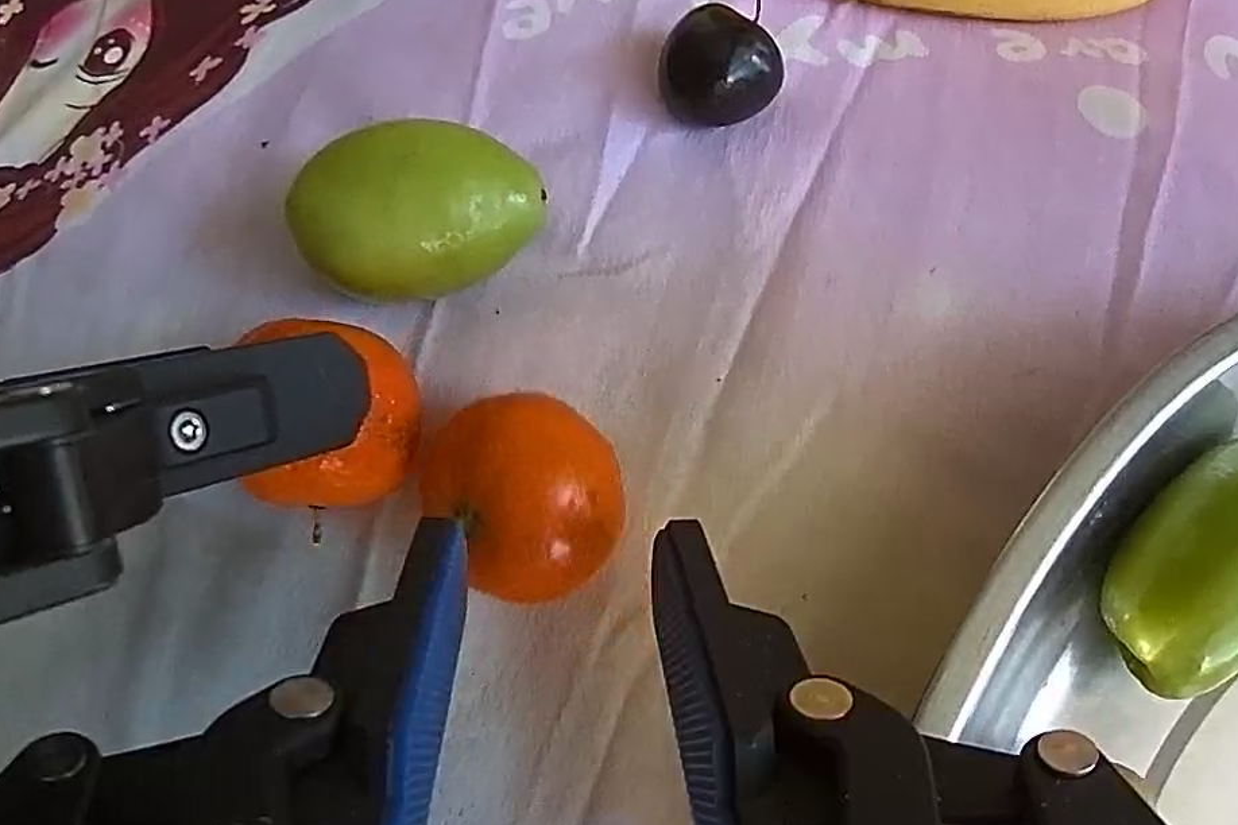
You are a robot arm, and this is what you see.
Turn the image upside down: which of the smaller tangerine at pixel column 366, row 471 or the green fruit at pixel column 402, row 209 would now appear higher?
The smaller tangerine

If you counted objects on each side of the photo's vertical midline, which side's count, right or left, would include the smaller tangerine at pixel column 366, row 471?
Left

